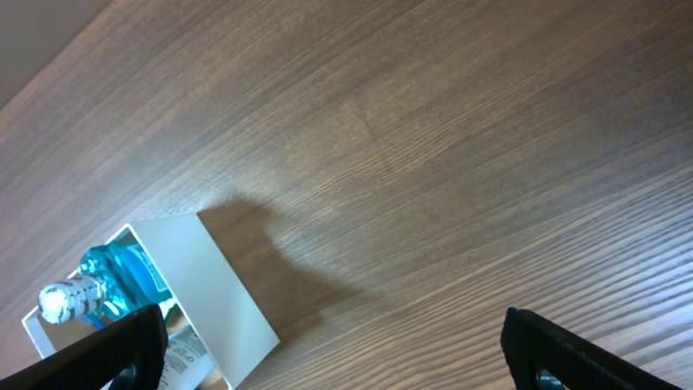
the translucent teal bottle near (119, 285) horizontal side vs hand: left
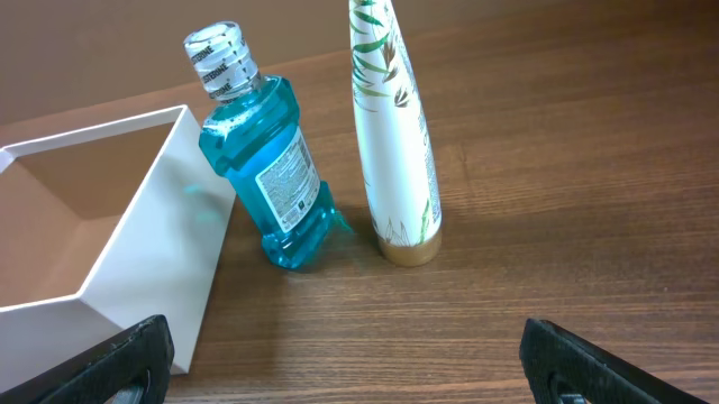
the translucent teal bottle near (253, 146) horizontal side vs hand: left
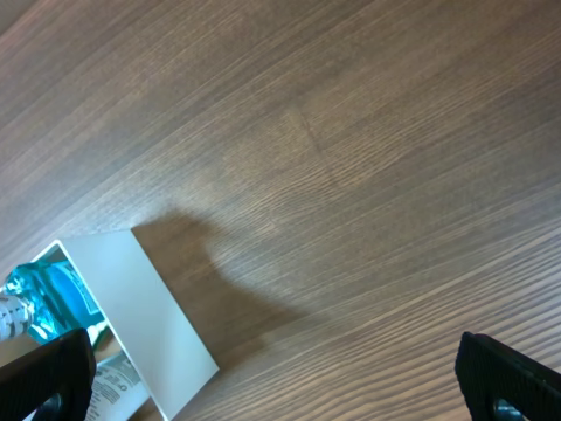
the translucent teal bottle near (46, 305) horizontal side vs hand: left
